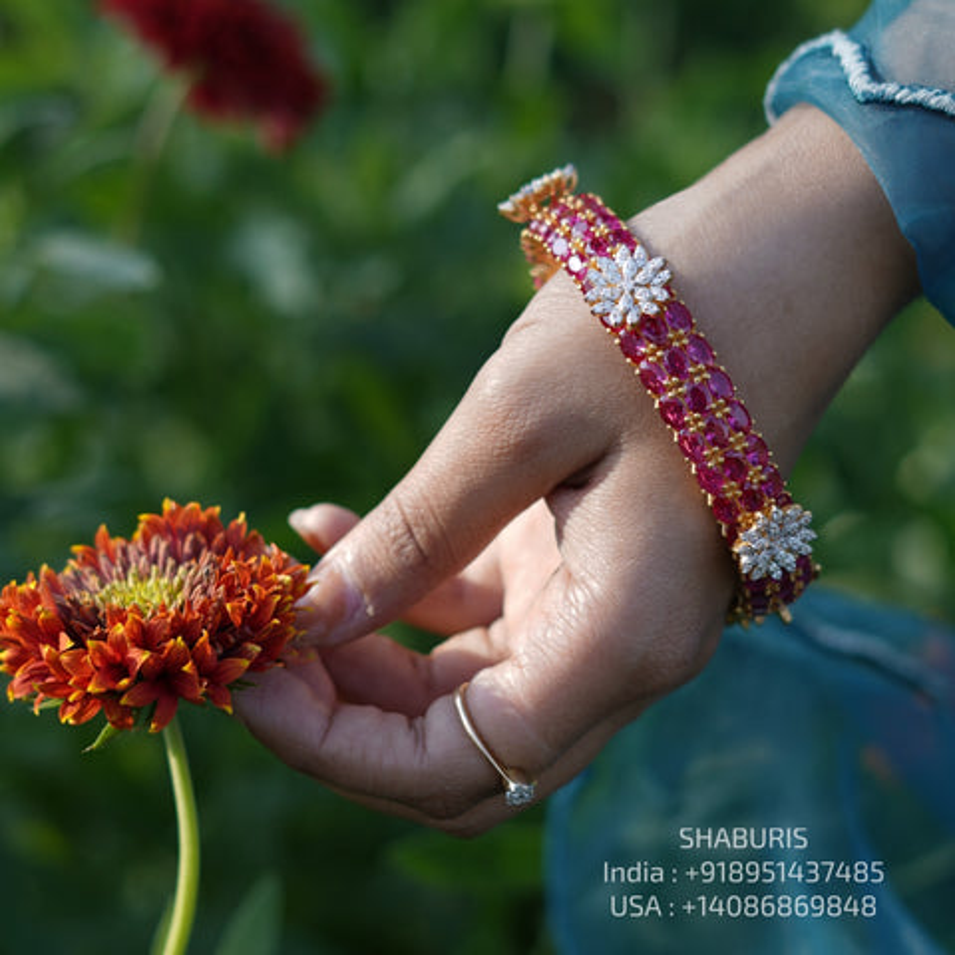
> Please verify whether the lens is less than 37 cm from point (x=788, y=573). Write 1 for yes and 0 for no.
1
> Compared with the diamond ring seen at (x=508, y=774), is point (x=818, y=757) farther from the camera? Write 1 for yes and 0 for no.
1
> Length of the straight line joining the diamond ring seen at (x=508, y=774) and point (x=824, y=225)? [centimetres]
8.7 cm.
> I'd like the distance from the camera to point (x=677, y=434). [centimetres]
23.0 cm.
